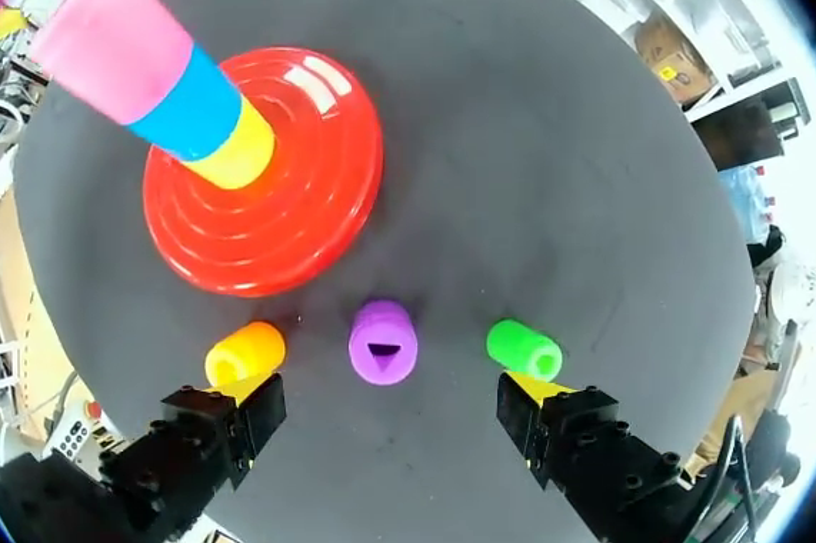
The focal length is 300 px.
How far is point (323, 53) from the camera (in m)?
0.176
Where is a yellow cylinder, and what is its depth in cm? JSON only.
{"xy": [253, 352], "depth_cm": 13.9}
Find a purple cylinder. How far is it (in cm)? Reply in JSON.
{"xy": [383, 337], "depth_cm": 13.0}
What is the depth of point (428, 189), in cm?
18.4
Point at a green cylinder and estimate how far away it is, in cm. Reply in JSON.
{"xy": [516, 347], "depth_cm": 15.1}
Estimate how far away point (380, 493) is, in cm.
18.5
